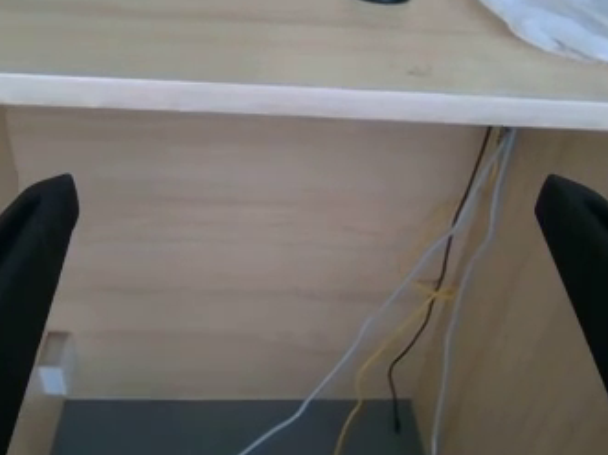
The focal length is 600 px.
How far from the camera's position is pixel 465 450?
3.472 feet

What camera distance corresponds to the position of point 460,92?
0.373m

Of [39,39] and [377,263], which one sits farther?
[377,263]

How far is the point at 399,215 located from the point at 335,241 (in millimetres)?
115

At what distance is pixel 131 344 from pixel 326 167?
544mm

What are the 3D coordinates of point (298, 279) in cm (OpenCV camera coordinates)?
(-1.0, 9.4, 107.5)

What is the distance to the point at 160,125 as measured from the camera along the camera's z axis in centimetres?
84.7

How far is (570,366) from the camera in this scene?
0.775m

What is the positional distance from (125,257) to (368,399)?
60.9cm

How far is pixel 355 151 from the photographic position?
905 millimetres

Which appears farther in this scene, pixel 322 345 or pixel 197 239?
pixel 322 345

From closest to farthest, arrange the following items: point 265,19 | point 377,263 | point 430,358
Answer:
point 265,19
point 377,263
point 430,358

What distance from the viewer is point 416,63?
40.0 centimetres

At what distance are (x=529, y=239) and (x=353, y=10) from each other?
0.515 m

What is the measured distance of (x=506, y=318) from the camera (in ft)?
3.038

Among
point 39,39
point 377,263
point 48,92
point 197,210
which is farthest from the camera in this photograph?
point 377,263

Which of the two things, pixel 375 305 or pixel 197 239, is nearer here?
pixel 197 239

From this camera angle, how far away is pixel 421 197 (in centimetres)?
97.3

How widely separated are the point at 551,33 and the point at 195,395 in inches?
42.05

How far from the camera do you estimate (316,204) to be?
96.4 centimetres

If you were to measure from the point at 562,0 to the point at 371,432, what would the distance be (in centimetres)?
99.4

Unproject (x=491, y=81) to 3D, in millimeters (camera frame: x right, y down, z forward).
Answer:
(120, -93, 388)

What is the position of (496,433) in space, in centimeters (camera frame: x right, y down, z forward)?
(29.9, 32.2, 95.4)
